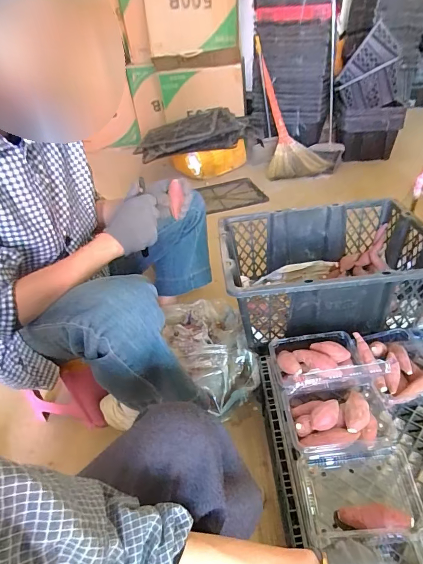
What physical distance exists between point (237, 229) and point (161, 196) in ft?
1.089

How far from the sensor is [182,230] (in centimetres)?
109.4

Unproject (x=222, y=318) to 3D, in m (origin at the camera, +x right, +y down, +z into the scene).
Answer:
(0.038, 0.122, 1.113)

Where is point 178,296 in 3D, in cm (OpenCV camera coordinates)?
(-9.7, 5.4, 111.2)

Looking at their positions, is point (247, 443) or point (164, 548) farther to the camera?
point (247, 443)

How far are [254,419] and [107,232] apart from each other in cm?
57.2

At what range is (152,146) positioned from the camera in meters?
2.317

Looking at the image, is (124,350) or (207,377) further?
(207,377)

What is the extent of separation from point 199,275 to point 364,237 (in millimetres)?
516

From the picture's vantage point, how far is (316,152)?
8.141 feet

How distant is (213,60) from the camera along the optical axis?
2.556 m

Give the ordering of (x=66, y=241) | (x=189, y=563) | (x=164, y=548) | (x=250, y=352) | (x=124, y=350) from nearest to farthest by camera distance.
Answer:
(x=164, y=548) < (x=189, y=563) < (x=124, y=350) < (x=66, y=241) < (x=250, y=352)

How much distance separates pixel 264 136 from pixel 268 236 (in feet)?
6.279

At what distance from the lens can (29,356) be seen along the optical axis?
2.369 feet

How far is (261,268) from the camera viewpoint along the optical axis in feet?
3.581

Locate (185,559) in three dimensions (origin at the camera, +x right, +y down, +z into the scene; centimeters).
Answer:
(-2.5, 27.0, 31.4)

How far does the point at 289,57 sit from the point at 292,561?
9.228 ft

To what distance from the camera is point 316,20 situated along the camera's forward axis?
240.5 centimetres

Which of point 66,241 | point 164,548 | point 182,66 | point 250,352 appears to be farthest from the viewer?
point 182,66

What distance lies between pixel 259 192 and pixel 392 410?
67.97 inches

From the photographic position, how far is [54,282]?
2.123 feet

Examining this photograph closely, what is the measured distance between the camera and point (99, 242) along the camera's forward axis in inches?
26.07

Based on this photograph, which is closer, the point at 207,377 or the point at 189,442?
the point at 189,442
